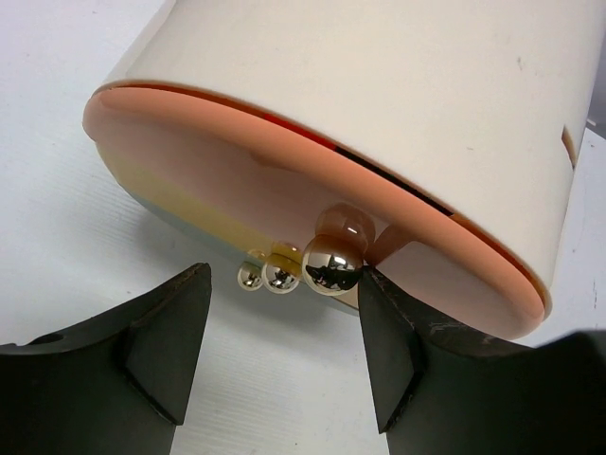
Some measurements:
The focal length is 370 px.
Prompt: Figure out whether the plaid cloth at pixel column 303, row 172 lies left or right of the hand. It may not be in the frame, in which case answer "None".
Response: None

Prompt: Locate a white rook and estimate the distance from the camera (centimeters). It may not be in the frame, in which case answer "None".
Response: None

